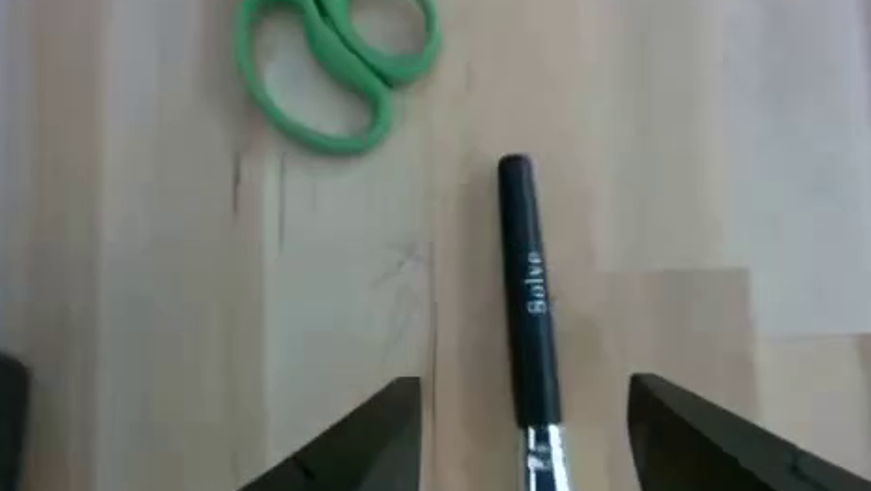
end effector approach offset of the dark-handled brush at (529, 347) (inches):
1.9
